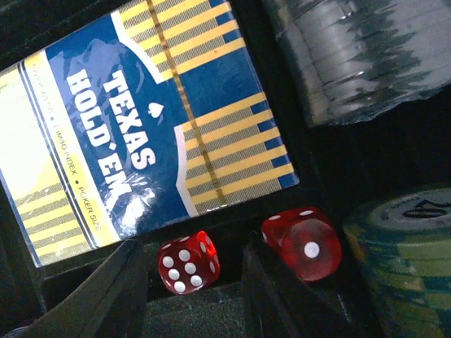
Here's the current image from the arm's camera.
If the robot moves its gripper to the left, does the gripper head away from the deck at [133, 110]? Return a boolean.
False
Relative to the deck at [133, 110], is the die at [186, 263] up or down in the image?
Down.
